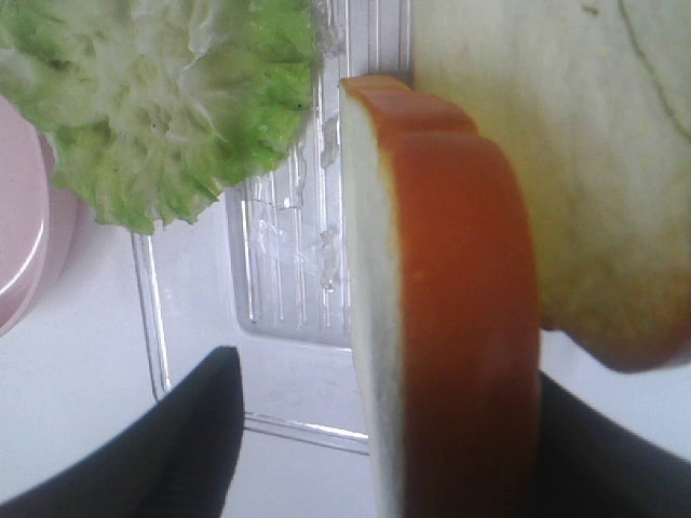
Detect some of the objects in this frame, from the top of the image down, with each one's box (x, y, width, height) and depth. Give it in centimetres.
1. clear plastic tray: [133, 0, 278, 453]; 23.5 cm
2. green lettuce: [0, 0, 314, 233]; 17.7 cm
3. pink bowl: [0, 97, 77, 239]; 25.8 cm

